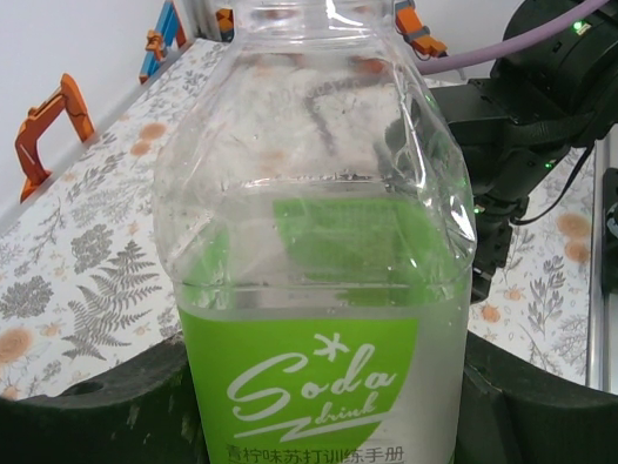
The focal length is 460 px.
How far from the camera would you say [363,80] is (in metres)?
0.076

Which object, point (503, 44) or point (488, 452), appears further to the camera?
point (503, 44)

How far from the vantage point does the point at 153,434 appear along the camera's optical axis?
68 mm

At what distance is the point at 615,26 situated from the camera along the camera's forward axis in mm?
236

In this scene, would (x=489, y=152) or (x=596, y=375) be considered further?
(x=596, y=375)

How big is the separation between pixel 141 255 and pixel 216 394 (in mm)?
523

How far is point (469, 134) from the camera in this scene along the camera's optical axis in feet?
0.861

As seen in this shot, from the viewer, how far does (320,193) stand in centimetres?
7.1

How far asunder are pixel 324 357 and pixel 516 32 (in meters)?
0.272

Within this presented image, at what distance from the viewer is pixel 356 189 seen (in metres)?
0.071

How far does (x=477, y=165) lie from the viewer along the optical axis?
0.281m

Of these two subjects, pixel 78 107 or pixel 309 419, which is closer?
pixel 309 419

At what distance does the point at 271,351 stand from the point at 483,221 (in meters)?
0.311

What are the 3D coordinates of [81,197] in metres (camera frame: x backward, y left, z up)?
(-0.637, 0.309, 0.046)

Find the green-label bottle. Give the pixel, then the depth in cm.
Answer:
(321, 233), 7.0 cm

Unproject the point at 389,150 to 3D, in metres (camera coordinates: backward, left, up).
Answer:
(-0.074, -0.013, 0.013)

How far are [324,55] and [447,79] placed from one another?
77.0 cm

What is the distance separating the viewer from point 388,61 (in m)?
0.077
